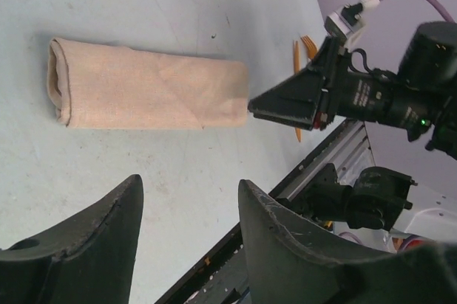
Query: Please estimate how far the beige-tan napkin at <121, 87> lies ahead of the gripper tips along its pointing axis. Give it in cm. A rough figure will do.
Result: 18 cm
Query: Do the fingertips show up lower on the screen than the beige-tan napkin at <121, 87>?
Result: yes
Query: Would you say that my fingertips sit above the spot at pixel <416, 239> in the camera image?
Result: yes
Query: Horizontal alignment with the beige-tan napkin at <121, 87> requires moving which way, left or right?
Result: left
